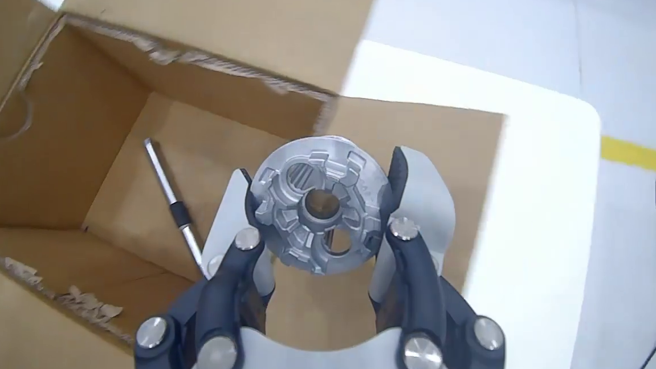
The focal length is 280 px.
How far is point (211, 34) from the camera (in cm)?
24.0
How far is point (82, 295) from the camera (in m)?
0.225
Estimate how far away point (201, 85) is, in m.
0.303
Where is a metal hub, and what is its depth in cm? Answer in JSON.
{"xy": [284, 181], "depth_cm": 11.3}
